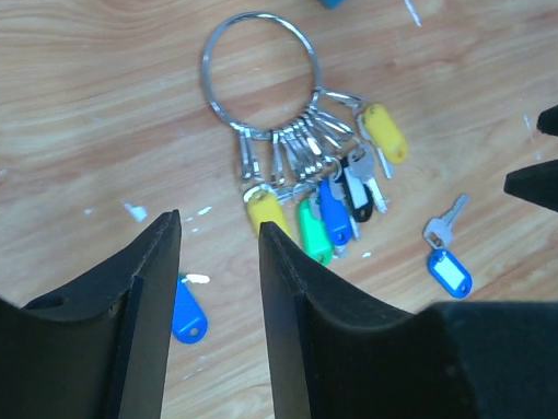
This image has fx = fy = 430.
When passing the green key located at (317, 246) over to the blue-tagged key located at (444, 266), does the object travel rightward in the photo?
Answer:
Yes.
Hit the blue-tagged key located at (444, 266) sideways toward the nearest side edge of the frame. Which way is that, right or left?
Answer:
Right.
